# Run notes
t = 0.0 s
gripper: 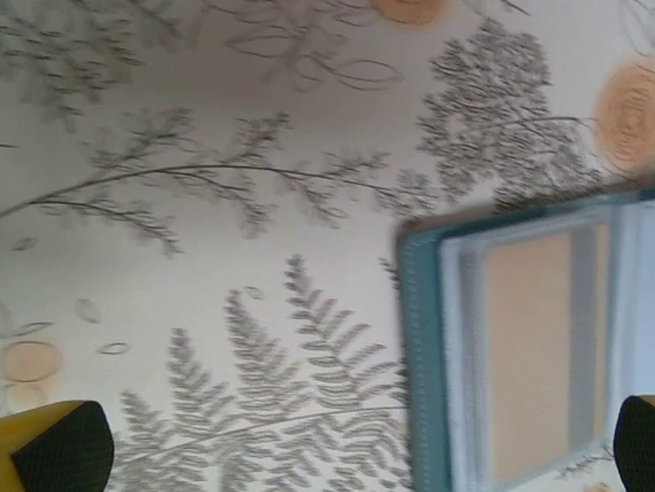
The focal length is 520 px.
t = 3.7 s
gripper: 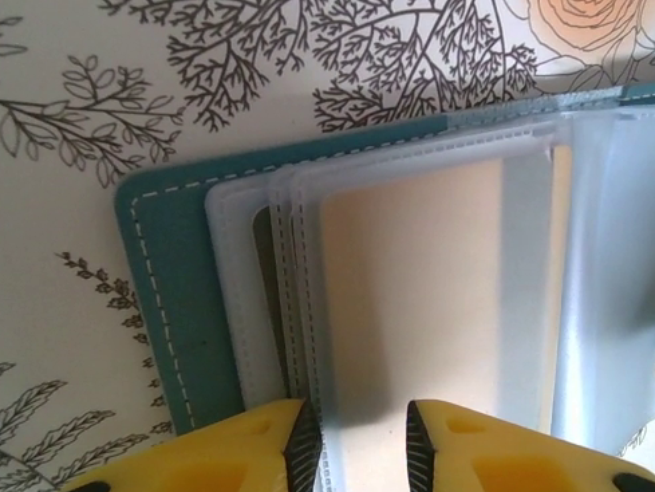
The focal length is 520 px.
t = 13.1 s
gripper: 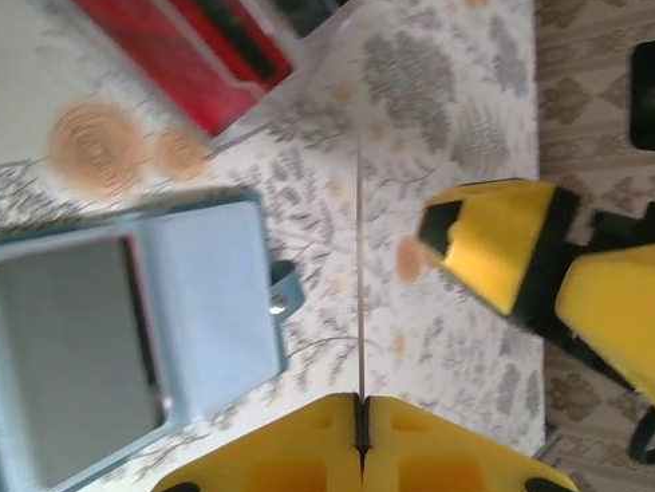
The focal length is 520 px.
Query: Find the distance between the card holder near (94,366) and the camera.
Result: 8.4 in.
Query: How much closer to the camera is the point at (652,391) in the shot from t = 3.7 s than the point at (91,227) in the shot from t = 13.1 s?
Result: 2.6 in.
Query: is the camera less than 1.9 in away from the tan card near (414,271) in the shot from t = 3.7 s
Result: Nope.
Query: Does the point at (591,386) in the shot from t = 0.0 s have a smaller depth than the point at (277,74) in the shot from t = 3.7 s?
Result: Nope.
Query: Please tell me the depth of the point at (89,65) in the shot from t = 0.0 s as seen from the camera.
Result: 4.9 in.
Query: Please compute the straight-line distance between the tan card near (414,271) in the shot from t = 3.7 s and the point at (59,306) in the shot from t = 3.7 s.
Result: 2.3 in.
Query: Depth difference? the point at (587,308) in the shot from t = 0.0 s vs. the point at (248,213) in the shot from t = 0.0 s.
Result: 1.6 in.
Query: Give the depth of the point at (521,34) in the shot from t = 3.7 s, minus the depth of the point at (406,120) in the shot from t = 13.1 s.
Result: -12.8 in.
